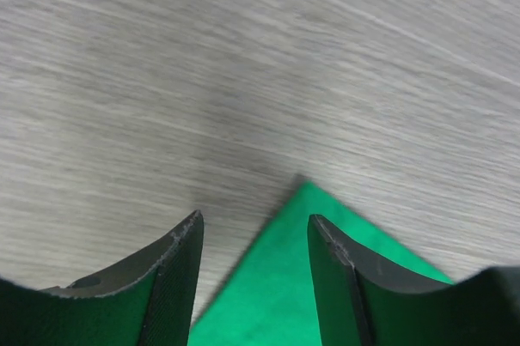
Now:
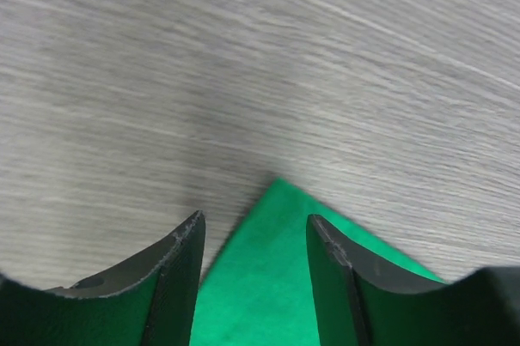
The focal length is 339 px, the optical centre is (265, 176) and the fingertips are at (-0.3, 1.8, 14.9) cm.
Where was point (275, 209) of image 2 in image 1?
[302, 212]
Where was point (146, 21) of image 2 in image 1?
[187, 25]
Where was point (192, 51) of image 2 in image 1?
[228, 55]
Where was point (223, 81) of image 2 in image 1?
[257, 84]
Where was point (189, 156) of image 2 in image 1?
[221, 156]
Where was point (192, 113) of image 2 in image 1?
[225, 115]
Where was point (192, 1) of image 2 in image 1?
[232, 6]
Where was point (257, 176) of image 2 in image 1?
[286, 179]
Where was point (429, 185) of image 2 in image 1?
[456, 194]
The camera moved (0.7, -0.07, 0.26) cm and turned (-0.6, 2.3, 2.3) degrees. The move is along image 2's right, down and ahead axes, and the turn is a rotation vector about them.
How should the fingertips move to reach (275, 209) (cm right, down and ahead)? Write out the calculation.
Same point in image 1: (302, 212)
Lens distortion: small
Without the rotation = (302, 212) rotated by (0.6, -2.3, -2.3) degrees = (290, 207)
Shift in x = 290 - 275 = 15 px
Pixels from centre = 290 - 265 = 25 px
Depth = (focal length * move right - pixels from centre * move ahead) / shift = (339 * 0.7 - 25 * 0.26) / 15 = (237.3 - 6.5) / 15 = 230.8 / 15 = 15.4 cm
Right of the camera = (x - centre x) * depth / focal length = (275 - 265) * 15.4 / 339 = 0.5 cm
Down from the camera = (y - centre y) * depth / focal length = (209 - 176) * 15.4 / 339 = 1.5 cm
Offset = (right, down, depth) - fingertips = (0.5, 1.5, 15.4) - (-0.3, 1.8, 14.9) = (0.8, -0.3, 0.5) cm
Would closing now pinch that exact spot? yes
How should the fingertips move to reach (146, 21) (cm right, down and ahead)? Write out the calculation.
Same point in image 1: (187, 25)
Lens distortion: small
Without the rotation = (187, 25) rotated by (0.6, -2.3, -2.3) degrees = (166, 23)
Shift in x = 166 - 146 = 20 px
Pixels from centre = 166 - 265 = -99 px
Depth = (focal length * move right - pixels from centre * move ahead) / shift = (339 * 0.7 - (-99) * 0.26) / 20 = (237.3 - (-25.74)) / 20 = 263.04 / 20 = 13.2 cm
Right of the camera = (x - centre x) * depth / focal length = (146 - 265) * 13.2 / 339 = -4.6 cm
Down from the camera = (y - centre y) * depth / focal length = (21 - 176) * 13.2 / 339 = -6.0 cm
Offset = (right, down, depth) - fingertips = (-4.6, -6.0, 13.2) - (-0.3, 1.8, 14.9) = (-4.3, -7.8, -1.7) cm
Would closing now pinch that exact spot? no
